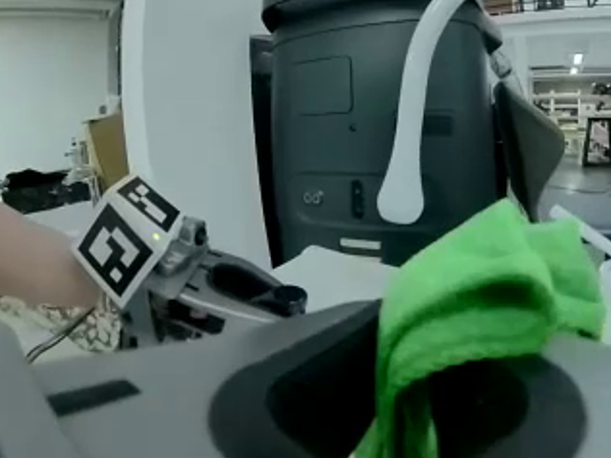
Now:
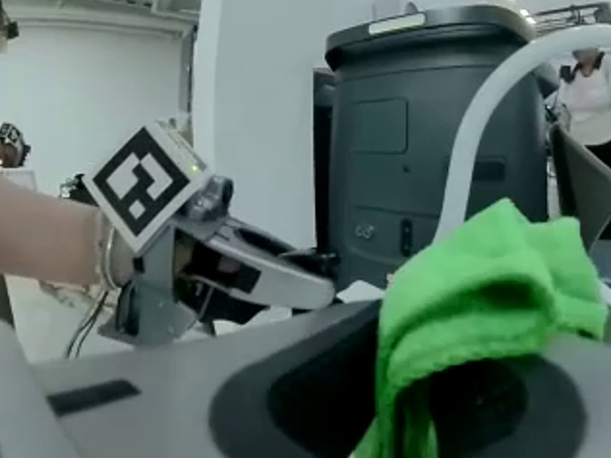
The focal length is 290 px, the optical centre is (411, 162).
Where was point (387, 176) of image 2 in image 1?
[333, 138]
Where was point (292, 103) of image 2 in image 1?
[228, 73]
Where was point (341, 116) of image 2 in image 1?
[281, 80]
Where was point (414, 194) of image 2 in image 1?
[362, 153]
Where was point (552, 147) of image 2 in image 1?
[497, 104]
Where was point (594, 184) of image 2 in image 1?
[542, 143]
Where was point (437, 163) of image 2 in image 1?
[385, 120]
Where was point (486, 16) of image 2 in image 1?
out of view
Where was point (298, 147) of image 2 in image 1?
[237, 115]
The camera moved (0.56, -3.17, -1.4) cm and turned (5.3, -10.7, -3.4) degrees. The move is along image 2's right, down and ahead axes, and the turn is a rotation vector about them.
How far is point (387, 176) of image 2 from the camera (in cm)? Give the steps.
Match in image 1: (333, 138)
Lens distortion: small
Corrected for the turn = (333, 138) rotated by (-5.3, 10.7, 3.4) degrees = (390, 162)
Shift in y = 162 − 176 = -14 px
Pixels from centre = 162 − 162 = 0 px
Depth = (focal length × move down − pixels from centre × move ahead) ÷ shift = (290 × (-3.17) − 0 × (-1.4)) ÷ (-14) = (-919.3 − 0) ÷ (-14) = -919.3 ÷ (-14) = 65.7 cm
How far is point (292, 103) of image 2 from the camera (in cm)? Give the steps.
Match in image 1: (228, 73)
Lens distortion: too large to triangulate
Depth ≈ 64.9 cm
